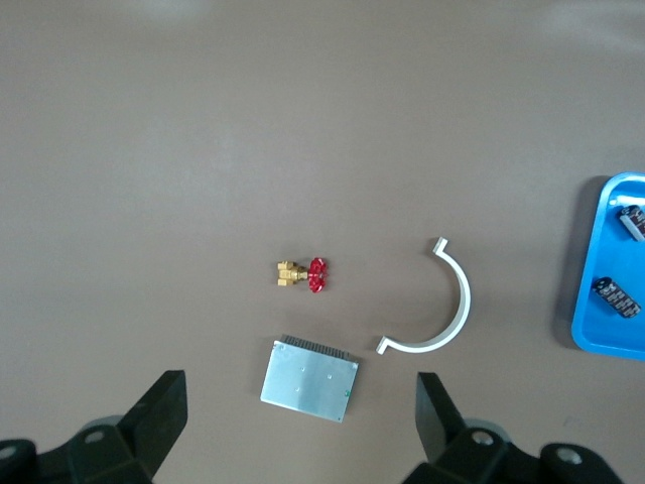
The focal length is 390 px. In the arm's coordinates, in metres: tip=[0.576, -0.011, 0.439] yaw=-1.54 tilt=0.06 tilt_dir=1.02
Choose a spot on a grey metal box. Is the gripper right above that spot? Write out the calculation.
Grey metal box: at (309, 377)
Spot straight below the gripper: (334, 270)
Gap right in the picture ~ -0.038 m
Gap up in the picture ~ -0.157 m
Picture right, in the arm's axes = (cos(yaw), sin(yaw)) = (cos(-1.54), sin(-1.54)) = (0.031, -1.000)
Picture up, in the arm's axes = (-sin(yaw), cos(yaw)) = (1.000, 0.031)
Move = gap right * picture right + gap up * picture up = -0.038 * (0.031, -1.000) + (-0.157) * (1.000, 0.031) = (-0.158, 0.033) m
New position = tip + move = (0.576, -0.011) + (-0.158, 0.033) = (0.418, 0.022) m
Length of the move = sqrt((-0.158)**2 + 0.033**2) = 0.161 m
Lined up (within 0.02 m)? 0.161 >= 0.02, so no
